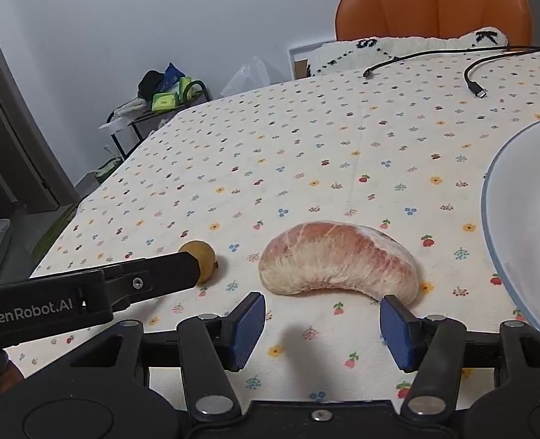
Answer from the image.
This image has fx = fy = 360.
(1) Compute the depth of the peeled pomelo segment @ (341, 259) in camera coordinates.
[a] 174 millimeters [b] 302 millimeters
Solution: a
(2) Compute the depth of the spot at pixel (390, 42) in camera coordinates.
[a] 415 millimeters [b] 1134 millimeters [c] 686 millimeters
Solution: c
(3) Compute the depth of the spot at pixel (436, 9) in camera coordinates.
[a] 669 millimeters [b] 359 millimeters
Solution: a
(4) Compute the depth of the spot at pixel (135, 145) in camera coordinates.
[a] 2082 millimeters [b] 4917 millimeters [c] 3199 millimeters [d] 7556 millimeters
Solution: a
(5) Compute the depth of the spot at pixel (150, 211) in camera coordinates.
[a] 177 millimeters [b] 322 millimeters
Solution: b
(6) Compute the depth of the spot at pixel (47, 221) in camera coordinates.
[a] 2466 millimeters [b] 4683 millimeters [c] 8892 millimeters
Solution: a
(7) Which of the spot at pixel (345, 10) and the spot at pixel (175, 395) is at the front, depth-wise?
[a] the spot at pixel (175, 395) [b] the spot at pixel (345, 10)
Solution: a
